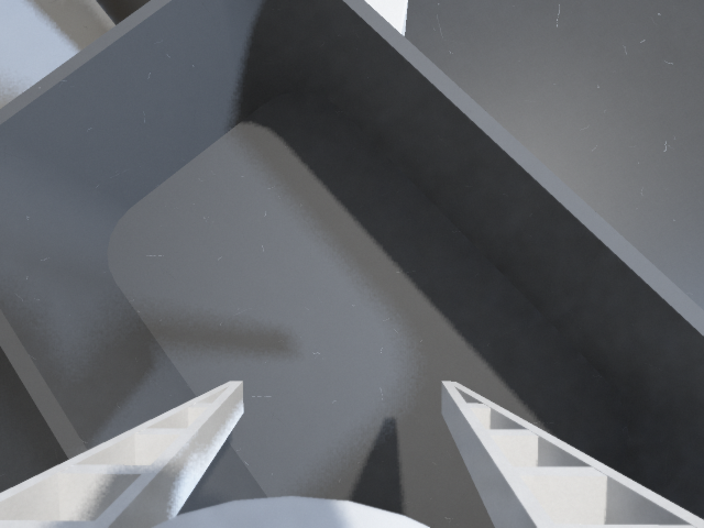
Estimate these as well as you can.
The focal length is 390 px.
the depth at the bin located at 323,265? ~208 millimetres
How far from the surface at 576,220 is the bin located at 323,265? ~122 millimetres
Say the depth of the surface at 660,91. ~220 millimetres
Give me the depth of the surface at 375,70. ~162 millimetres
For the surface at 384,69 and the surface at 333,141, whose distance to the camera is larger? The surface at 333,141
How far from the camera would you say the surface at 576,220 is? ~123 millimetres
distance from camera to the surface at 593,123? ~219 millimetres
